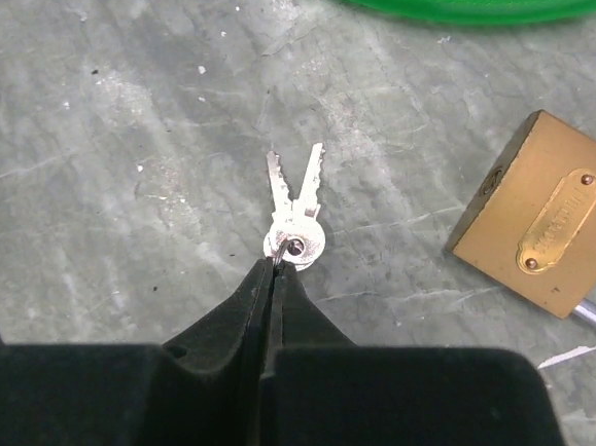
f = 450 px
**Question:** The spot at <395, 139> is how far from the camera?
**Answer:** Looks like 16.4 centimetres.

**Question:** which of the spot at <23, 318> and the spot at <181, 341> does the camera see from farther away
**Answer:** It's the spot at <23, 318>.

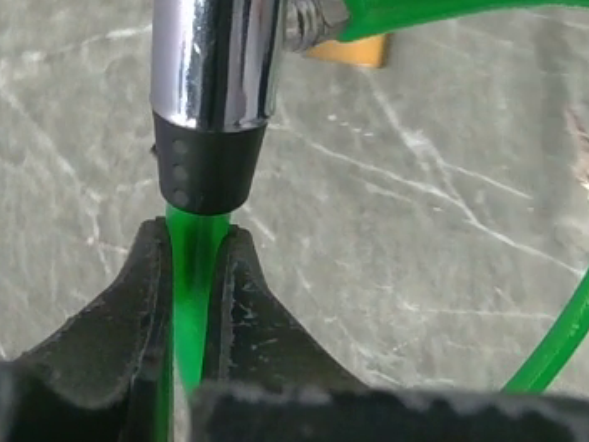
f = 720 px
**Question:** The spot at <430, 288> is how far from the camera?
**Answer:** Looks like 48.9 centimetres.

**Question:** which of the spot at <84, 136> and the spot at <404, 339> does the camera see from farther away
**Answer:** It's the spot at <84, 136>.

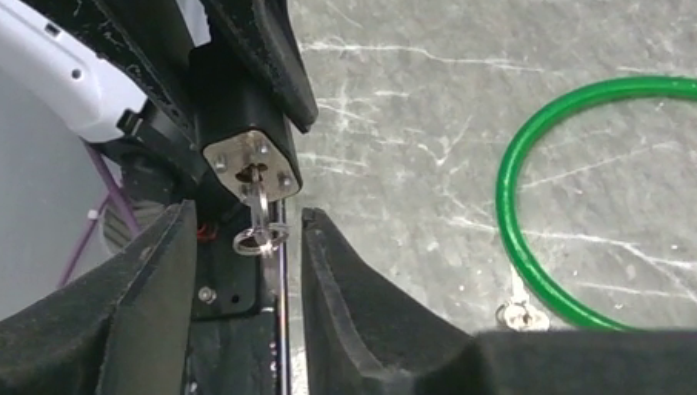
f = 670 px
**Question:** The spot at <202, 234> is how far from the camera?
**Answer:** Looks like 49.4 centimetres.

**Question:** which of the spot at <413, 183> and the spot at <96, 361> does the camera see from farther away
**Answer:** It's the spot at <413, 183>.

